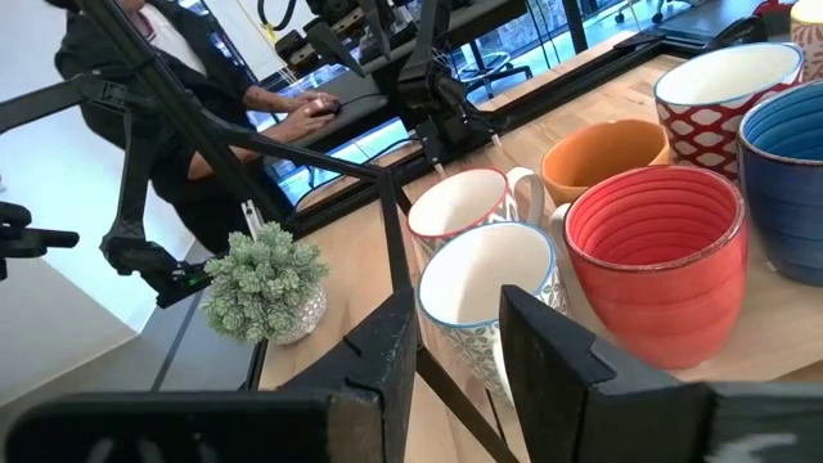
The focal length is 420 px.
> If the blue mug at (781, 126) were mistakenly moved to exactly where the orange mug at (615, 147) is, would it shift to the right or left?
left
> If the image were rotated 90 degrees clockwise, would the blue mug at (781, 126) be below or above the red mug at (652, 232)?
below
